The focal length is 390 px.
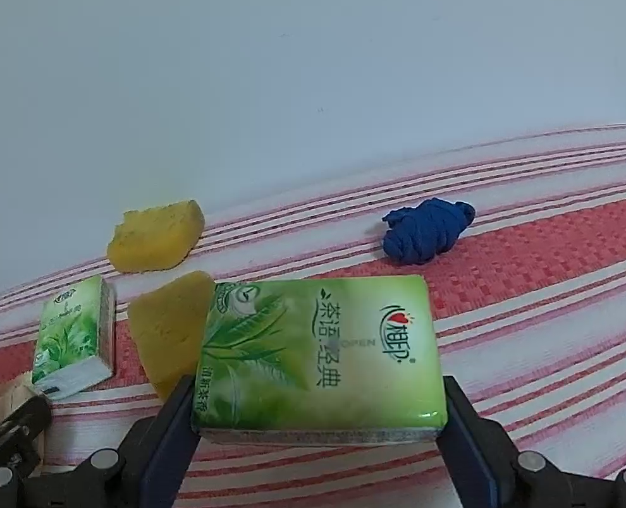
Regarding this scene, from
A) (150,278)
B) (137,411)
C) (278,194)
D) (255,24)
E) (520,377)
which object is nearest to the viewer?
(520,377)

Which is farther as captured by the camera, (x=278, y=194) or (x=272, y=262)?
(x=278, y=194)

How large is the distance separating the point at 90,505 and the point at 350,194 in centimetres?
25.8

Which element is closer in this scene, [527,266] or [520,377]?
[520,377]

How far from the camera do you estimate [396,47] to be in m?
0.247

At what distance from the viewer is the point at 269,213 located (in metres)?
0.287

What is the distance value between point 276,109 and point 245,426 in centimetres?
22.8

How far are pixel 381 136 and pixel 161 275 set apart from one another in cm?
19.7

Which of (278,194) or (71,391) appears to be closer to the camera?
(71,391)

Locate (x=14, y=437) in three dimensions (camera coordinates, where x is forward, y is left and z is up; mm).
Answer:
(120, 134, -79)

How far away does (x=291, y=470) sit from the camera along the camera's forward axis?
0.145m

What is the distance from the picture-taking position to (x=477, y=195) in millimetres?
255

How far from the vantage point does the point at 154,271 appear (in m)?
0.267

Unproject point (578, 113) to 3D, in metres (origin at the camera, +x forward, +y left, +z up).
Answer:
(0.299, -0.260, 0.143)

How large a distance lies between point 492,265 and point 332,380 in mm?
146

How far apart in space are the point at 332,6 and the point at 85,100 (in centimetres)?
18.2

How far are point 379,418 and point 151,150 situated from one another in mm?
252

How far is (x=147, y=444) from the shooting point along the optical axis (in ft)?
0.257

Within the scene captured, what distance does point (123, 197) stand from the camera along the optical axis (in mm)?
285

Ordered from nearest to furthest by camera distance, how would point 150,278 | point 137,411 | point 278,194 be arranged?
point 137,411 → point 150,278 → point 278,194

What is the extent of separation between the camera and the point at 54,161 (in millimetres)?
250

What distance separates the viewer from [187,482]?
0.148 metres

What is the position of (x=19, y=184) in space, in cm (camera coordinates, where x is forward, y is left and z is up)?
(25.1, 24.3, 6.3)
